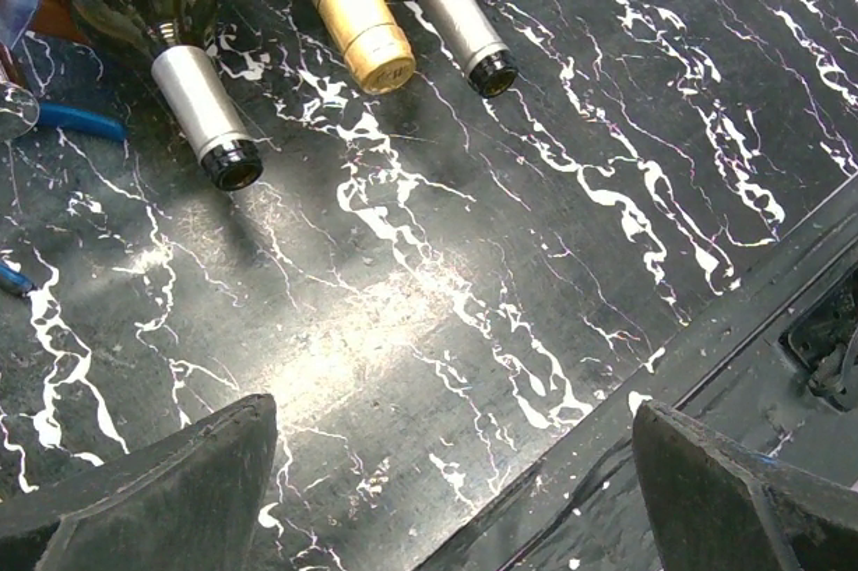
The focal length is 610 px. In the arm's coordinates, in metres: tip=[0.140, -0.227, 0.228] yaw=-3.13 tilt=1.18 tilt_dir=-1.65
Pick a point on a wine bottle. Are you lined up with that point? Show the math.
Wine bottle: pixel (153, 34)
Going straight down, the gripper lands at: (375, 476)
Error right in the picture ≈ -0.127 m
Error up in the picture ≈ 0.204 m
Picture right, in the arm's axes = (cos(yaw), sin(yaw)) = (cos(-3.13), sin(-3.13)) = (-1.000, -0.012)
Picture up, in the arm's axes = (-sin(yaw), cos(yaw)) = (0.012, -1.000)
Move = error right × picture right + error up × picture up = -0.127 × (-1.000, -0.012) + 0.204 × (0.012, -1.000) = (0.129, -0.202) m
New position = tip + move = (0.140, -0.227) + (0.129, -0.202) = (0.269, -0.429) m
Distance to move = √(0.129² + (-0.202)²) = 0.240 m
Lined up (within 0.02 m)? 0.240 ≥ 0.02, so no
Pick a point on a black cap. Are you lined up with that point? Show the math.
Black cap: pixel (231, 164)
Going straight down, the gripper lands at: (375, 476)
Error right in the picture ≈ -0.082 m
Error up in the picture ≈ 0.139 m
Picture right, in the arm's axes = (cos(yaw), sin(yaw)) = (cos(-3.13), sin(-3.13)) = (-1.000, -0.012)
Picture up, in the arm's axes = (-sin(yaw), cos(yaw)) = (0.012, -1.000)
Move = error right × picture right + error up × picture up = -0.082 × (-1.000, -0.012) + 0.139 × (0.012, -1.000) = (0.084, -0.138) m
New position = tip + move = (0.140, -0.227) + (0.084, -0.138) = (0.224, -0.365) m
Distance to move = √(0.084² + (-0.138)²) = 0.162 m
Lined up (within 0.02 m)? 0.162 ≥ 0.02, so no
